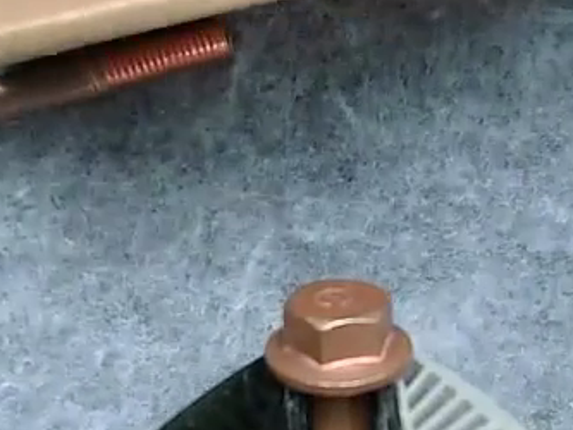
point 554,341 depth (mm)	188
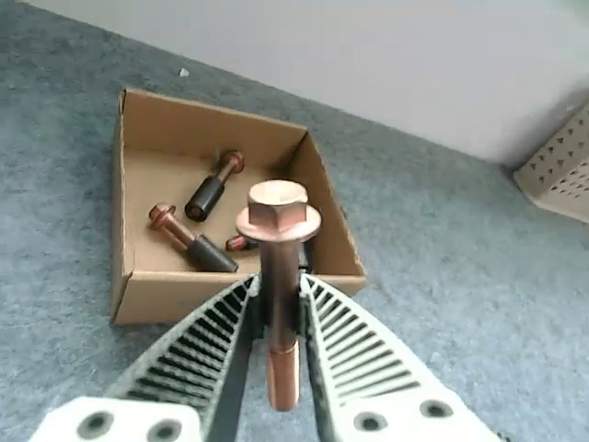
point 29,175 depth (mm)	277
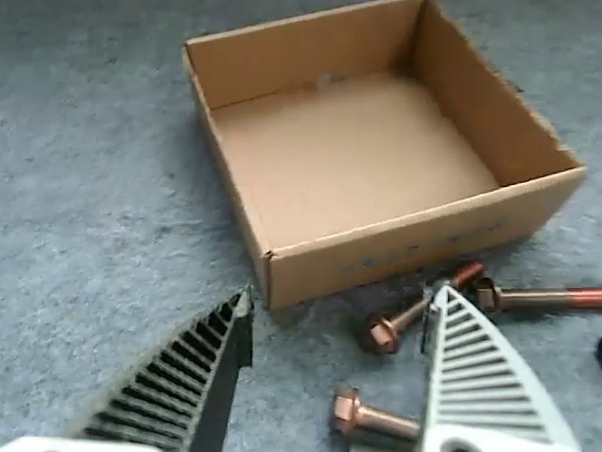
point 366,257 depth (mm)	225
